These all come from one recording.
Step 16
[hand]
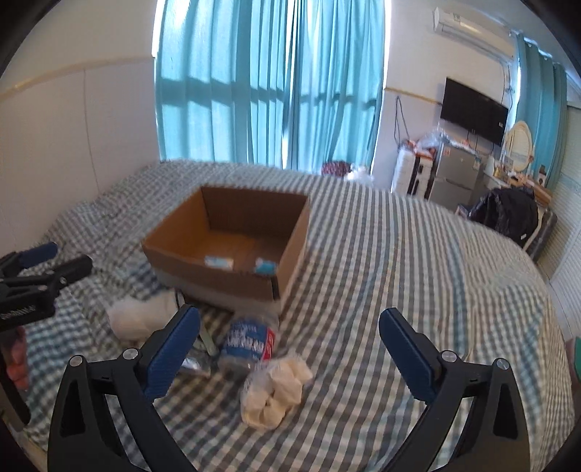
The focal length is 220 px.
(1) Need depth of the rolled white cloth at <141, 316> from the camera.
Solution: around 243 mm
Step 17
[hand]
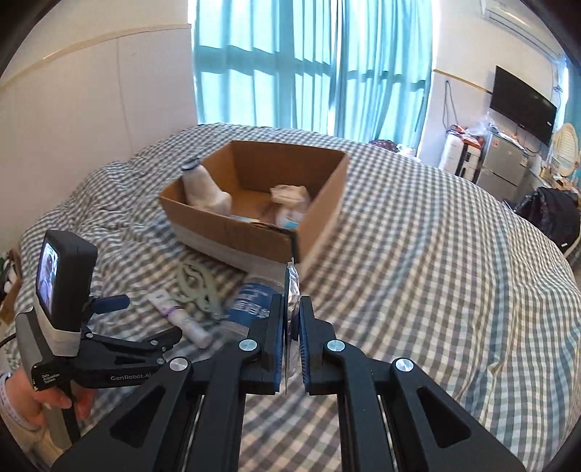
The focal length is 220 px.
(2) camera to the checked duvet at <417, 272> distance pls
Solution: around 259 mm
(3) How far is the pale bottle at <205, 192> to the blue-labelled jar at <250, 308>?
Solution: around 175 mm
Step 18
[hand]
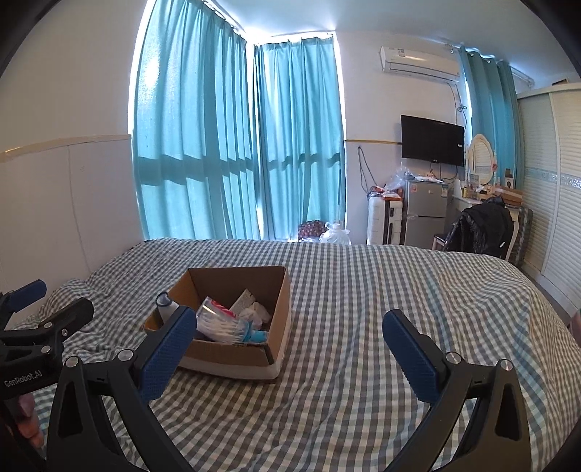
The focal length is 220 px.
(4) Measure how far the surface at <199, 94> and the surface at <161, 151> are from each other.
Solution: around 558 mm
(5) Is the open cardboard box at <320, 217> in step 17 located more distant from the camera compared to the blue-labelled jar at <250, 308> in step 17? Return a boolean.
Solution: true
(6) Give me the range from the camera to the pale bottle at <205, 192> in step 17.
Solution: around 287 mm
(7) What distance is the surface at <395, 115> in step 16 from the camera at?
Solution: around 1653 mm
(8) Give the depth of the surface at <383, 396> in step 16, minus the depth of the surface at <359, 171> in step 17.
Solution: -250 mm
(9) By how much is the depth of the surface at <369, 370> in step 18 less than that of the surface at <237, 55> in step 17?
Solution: 536 mm
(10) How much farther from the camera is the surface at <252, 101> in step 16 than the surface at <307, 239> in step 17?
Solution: 1148 mm
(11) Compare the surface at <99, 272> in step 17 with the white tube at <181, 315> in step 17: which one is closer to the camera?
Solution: the white tube at <181, 315> in step 17
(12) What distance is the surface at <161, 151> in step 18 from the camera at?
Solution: around 992 mm
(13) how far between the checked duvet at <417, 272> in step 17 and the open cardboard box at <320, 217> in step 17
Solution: around 150 mm
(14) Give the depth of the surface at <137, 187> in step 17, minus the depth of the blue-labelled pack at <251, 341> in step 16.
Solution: 240 mm
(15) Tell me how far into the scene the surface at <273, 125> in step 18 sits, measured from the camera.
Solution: around 2142 mm
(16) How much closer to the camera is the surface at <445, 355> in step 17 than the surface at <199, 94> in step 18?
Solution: 1004 mm
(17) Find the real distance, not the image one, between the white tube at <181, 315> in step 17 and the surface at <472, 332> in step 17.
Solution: around 350 mm
